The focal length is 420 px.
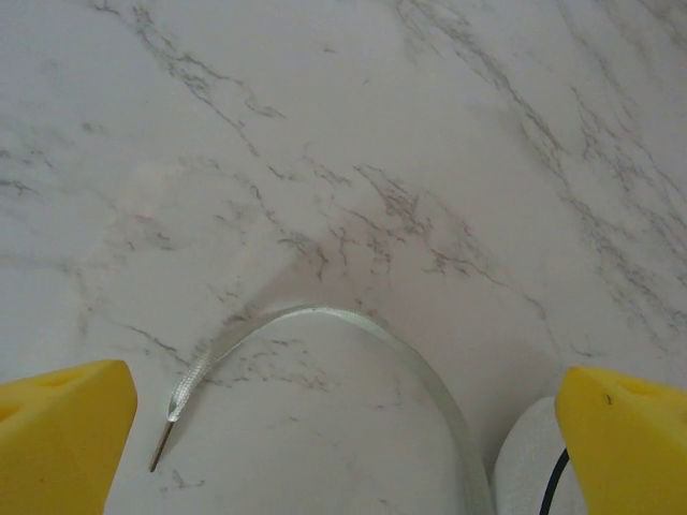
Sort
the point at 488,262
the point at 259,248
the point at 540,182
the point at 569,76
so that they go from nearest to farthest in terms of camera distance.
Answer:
the point at 259,248
the point at 488,262
the point at 540,182
the point at 569,76

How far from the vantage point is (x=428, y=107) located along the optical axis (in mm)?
236

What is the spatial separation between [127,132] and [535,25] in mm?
274

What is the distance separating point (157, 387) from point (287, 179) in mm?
102

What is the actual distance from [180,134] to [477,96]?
173 mm

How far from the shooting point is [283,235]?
187mm

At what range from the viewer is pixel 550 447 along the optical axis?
0.555ft

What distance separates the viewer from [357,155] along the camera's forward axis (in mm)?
211

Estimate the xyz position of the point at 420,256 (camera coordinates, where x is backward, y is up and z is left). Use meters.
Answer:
(-0.211, -0.001, -0.039)

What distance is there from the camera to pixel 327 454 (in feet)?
0.56

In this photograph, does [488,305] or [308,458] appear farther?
[488,305]

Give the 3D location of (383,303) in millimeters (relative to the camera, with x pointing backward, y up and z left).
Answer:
(-197, -22, -20)

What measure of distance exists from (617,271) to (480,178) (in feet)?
0.37

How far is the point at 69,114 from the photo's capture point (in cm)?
16.6

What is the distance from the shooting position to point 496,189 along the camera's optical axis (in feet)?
0.79

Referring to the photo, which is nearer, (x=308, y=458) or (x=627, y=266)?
(x=308, y=458)

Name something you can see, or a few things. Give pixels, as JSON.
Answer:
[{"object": "curved lace", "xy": [349, 318]}]

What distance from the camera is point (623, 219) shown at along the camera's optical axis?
27.5 centimetres
